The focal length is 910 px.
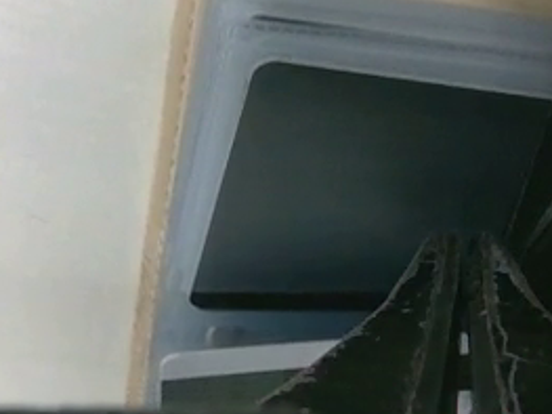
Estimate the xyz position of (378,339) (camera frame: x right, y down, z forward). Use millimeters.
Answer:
(11, 14, 98)

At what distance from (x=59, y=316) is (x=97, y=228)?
0.059ft

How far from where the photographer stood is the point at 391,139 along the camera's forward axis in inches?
5.88

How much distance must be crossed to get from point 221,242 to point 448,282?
0.162 ft

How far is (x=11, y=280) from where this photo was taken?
0.17 meters

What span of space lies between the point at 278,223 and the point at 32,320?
1.85 inches

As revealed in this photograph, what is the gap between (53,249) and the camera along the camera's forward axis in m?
0.17

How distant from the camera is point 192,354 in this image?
0.535 ft

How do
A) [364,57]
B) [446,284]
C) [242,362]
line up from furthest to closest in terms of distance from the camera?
[242,362] → [364,57] → [446,284]

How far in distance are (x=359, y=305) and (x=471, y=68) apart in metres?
0.05

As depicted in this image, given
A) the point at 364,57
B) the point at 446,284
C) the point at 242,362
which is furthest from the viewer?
the point at 242,362

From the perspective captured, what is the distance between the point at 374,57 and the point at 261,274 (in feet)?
0.14

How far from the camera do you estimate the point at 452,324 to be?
0.332 ft

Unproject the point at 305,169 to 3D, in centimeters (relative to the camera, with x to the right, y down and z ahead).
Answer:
(0.5, -0.6, 15.0)

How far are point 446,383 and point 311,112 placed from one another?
66 millimetres

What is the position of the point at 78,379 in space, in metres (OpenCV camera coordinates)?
(-0.034, 0.031, 0.177)

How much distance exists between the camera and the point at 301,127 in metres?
0.15

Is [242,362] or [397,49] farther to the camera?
[242,362]

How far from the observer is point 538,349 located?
3.59 inches

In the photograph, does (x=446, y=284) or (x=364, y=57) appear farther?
(x=364, y=57)

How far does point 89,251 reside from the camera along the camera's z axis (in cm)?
16.6

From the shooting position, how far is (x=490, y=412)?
0.08 m
